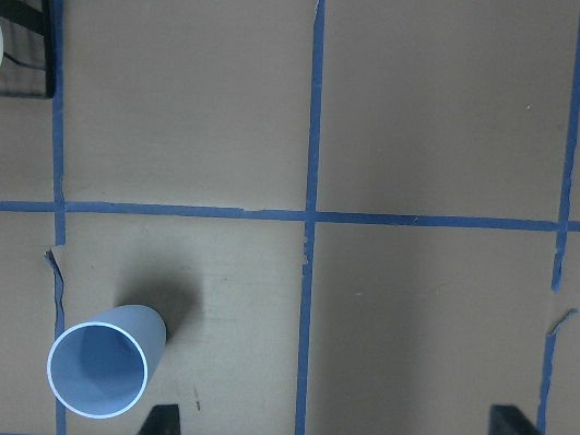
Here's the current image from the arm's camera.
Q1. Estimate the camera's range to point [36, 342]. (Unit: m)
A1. Around 0.494 m.

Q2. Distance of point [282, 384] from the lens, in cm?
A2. Around 49.4 cm.

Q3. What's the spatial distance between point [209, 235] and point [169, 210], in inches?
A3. Best guess: 1.7 in.

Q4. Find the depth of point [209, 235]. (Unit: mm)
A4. Roughly 483 mm.

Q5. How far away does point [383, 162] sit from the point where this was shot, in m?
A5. Approximately 0.476 m.

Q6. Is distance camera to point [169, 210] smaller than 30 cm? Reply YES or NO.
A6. NO.

